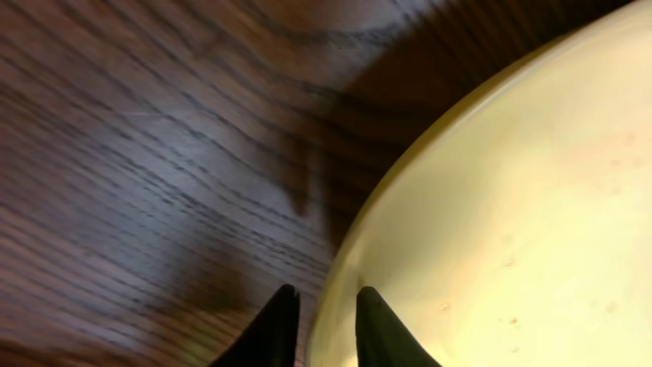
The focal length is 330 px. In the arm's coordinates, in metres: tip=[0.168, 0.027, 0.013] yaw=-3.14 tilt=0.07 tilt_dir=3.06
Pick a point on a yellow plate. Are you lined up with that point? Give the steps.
Yellow plate: pixel (499, 241)
Where the gripper would land: (320, 248)
Offset right in the picture ≈ 0.054 m
Offset up in the picture ≈ 0.013 m
Picture right, in the arm's axes = (cos(yaw), sin(yaw)) = (cos(-3.14), sin(-3.14)) = (-1.000, -0.002)
Picture up, in the arm's axes = (-sin(yaw), cos(yaw)) = (0.002, -1.000)
Move = offset right * picture right + offset up * picture up = 0.054 * (-1.000, -0.002) + 0.013 * (0.002, -1.000) = (-0.054, -0.013) m
New position = tip + move = (0.168, 0.027) + (-0.054, -0.013) = (0.114, 0.014) m
Distance to move = sqrt((-0.054)^2 + (-0.013)^2) = 0.056 m
Lined up (within 0.02 m)? 0.056 >= 0.02, so no
